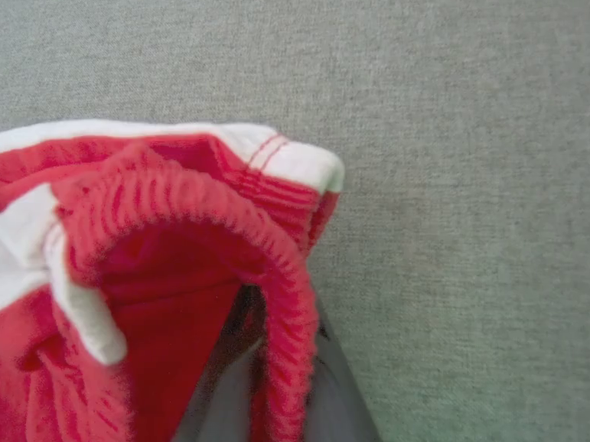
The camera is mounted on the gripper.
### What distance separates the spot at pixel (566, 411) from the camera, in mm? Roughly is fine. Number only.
100

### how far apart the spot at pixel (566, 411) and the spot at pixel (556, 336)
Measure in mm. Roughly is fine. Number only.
19

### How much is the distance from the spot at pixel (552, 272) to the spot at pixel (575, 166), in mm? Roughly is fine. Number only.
34

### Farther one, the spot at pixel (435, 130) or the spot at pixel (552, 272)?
spot at pixel (435, 130)

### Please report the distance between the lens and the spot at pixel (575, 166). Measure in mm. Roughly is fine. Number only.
117

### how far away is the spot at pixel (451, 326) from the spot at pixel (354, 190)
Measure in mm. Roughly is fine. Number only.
51

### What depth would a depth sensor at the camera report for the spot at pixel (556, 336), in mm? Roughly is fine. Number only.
105

